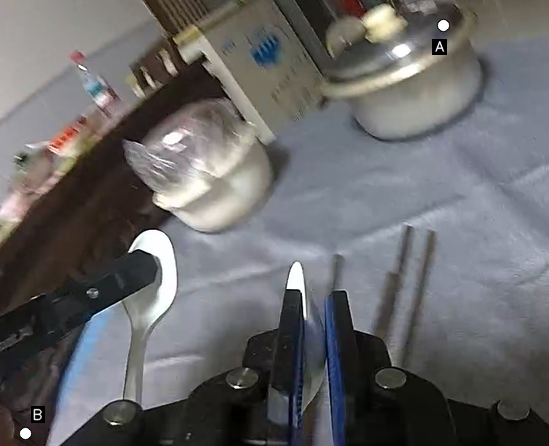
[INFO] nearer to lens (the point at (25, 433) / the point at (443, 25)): point at (443, 25)
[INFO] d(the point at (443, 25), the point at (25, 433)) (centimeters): 76.2
